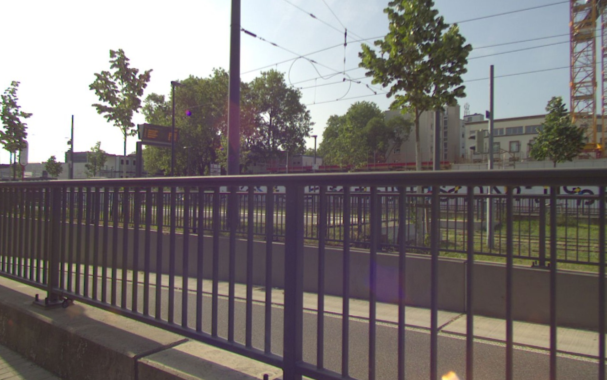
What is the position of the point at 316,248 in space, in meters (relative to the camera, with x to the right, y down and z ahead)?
(0.22, 1.05, 8.53)

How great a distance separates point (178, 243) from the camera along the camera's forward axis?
11.0 m

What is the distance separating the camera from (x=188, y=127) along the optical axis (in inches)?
2239

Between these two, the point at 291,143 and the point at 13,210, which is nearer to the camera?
the point at 13,210

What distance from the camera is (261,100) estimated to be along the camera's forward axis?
68787mm

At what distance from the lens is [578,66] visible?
1604 inches

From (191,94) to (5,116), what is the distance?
4142cm

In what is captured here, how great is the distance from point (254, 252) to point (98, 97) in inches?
365

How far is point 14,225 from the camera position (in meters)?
4.07

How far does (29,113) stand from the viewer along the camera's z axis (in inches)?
833

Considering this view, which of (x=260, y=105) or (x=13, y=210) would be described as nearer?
(x=13, y=210)

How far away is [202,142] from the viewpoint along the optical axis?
59.3m

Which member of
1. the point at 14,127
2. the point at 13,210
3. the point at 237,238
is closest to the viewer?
the point at 13,210

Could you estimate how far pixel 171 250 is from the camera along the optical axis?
1123cm

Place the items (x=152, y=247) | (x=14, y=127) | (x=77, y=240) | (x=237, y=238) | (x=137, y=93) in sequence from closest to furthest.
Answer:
(x=237, y=238) → (x=152, y=247) → (x=77, y=240) → (x=137, y=93) → (x=14, y=127)

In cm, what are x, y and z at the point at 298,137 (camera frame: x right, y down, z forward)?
(-84, -796, 7116)

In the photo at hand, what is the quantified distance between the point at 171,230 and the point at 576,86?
41.7m

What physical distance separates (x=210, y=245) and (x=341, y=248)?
3.45 metres

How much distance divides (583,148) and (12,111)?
86.2 ft

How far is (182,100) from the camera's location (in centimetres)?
5900

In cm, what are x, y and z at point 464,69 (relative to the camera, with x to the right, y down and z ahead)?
(303, -223, 906)

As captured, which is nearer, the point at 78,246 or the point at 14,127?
the point at 78,246

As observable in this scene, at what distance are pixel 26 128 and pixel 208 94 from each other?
4176 centimetres
